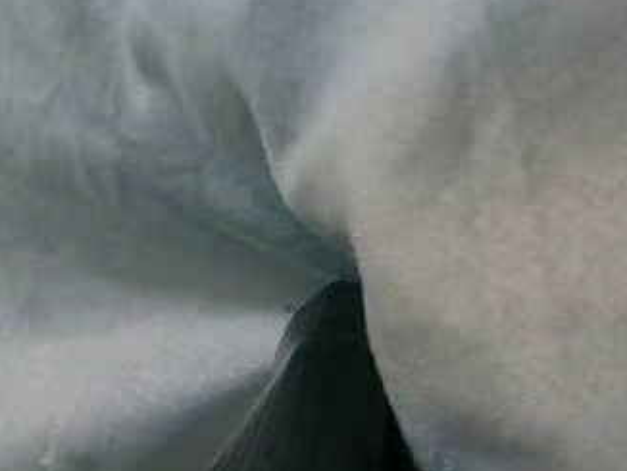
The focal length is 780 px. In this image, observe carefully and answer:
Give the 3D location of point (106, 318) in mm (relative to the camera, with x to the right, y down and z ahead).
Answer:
(-29, 12, 119)

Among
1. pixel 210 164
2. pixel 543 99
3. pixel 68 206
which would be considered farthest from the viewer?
pixel 68 206

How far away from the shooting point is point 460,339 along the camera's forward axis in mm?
57

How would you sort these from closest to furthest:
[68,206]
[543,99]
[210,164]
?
[543,99], [210,164], [68,206]

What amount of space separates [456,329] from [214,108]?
0.111 feet

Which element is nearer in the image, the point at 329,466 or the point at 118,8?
the point at 329,466

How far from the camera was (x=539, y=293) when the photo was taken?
0.178 ft

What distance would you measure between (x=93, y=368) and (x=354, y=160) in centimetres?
7.2

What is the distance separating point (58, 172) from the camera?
0.106 metres

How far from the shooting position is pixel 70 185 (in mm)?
107

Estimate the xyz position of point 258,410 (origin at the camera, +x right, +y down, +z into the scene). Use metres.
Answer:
(-0.005, 0.015, 0.068)

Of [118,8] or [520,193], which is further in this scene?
[118,8]

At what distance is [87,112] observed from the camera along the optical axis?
0.312 feet

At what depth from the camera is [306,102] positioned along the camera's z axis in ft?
0.215

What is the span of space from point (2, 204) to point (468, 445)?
86mm

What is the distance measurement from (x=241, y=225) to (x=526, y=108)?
4.2 centimetres

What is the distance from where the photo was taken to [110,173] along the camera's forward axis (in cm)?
9.9

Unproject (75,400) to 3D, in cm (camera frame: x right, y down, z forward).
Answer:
(-3.4, 2.4, 12.0)

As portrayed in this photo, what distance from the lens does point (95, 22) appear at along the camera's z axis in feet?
0.293

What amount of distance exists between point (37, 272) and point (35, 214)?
12 millimetres

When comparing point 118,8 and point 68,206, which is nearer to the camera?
point 118,8

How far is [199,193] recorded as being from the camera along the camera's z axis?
9.1 cm
